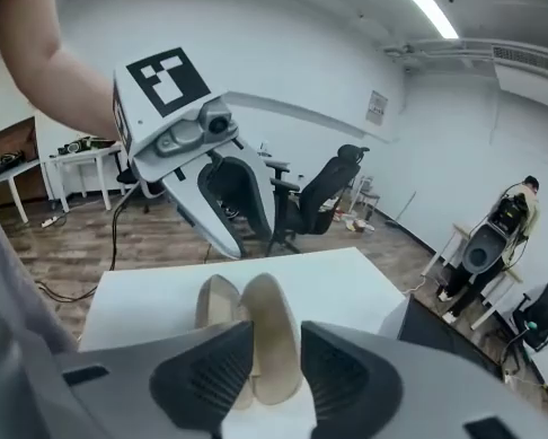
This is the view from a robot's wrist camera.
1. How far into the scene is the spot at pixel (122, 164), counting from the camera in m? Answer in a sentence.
The distance from the camera to the spot at pixel (122, 164) comes out to 1.63 metres.
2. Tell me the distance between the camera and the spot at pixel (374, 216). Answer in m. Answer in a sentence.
From where the picture was taken, the spot at pixel (374, 216) is about 3.06 metres away.
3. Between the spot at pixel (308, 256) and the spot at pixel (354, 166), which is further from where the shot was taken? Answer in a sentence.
Of the spot at pixel (354, 166) and the spot at pixel (308, 256), the more remote from the camera is the spot at pixel (354, 166).
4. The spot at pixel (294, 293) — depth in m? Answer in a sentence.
The camera depth at the spot at pixel (294, 293) is 0.29 metres.
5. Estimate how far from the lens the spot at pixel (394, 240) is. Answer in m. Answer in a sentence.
The camera depth at the spot at pixel (394, 240) is 2.29 metres.
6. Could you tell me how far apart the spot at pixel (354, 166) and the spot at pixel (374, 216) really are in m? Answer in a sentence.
A straight line from the spot at pixel (354, 166) to the spot at pixel (374, 216) would be 2.42 metres long.
